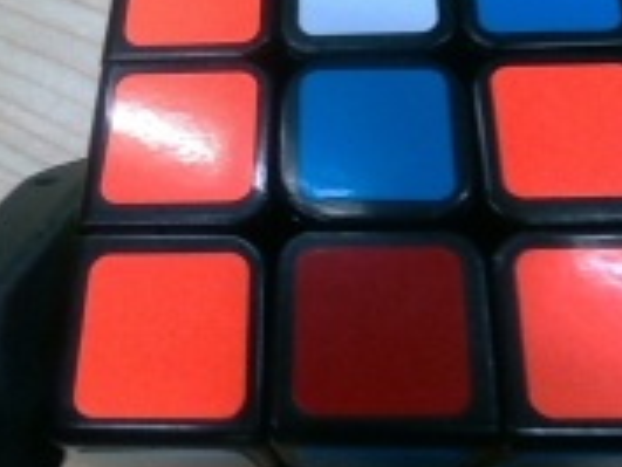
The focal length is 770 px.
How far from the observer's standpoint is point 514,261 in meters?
0.061

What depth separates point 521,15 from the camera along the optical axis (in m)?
0.069

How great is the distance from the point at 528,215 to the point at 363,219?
1.3 cm

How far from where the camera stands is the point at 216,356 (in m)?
0.061

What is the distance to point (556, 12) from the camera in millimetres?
69

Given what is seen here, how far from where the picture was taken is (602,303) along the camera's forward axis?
0.197 ft

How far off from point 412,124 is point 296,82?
0.037ft

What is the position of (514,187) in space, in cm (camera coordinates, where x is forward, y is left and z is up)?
(6.3, -1.7, 0.4)

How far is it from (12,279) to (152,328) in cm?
1.2

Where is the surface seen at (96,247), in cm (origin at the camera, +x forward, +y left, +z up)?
(6.5, 1.8, -0.1)

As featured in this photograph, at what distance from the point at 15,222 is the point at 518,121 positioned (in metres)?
0.047

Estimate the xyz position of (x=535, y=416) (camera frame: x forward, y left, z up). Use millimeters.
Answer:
(57, -16, -13)

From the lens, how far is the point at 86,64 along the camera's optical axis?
147mm

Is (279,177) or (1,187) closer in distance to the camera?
(279,177)

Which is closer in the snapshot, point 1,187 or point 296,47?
point 296,47

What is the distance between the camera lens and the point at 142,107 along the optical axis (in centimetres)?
6.9

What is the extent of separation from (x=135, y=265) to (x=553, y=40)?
42 mm

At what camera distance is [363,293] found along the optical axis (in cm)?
6.1

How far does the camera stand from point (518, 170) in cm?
6.4

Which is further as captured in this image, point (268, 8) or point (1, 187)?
point (1, 187)
